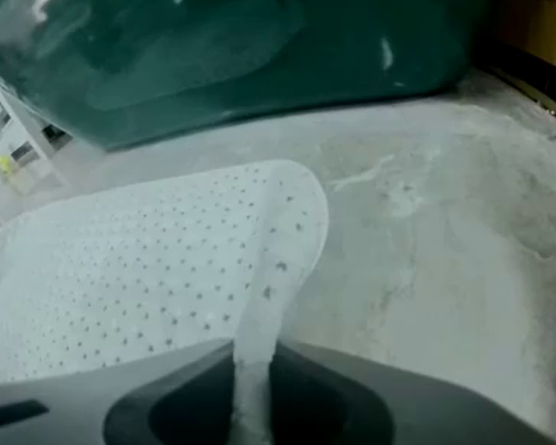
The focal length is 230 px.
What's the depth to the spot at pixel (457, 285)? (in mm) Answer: 120 millimetres
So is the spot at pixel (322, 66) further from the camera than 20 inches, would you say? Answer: nope
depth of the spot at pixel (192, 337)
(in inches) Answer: 4.9 inches
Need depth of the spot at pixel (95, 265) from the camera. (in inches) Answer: 7.1 inches
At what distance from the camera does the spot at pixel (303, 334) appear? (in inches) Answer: 4.7 inches
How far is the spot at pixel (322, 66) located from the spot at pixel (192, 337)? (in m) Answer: 0.308 metres
